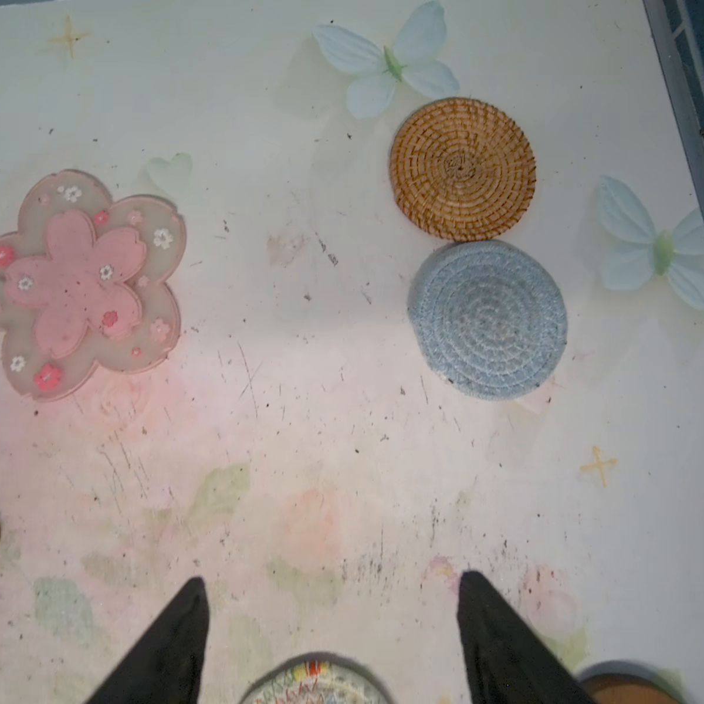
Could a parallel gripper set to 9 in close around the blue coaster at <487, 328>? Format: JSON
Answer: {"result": true}
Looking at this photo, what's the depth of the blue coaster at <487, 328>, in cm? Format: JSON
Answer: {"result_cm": 28.1}
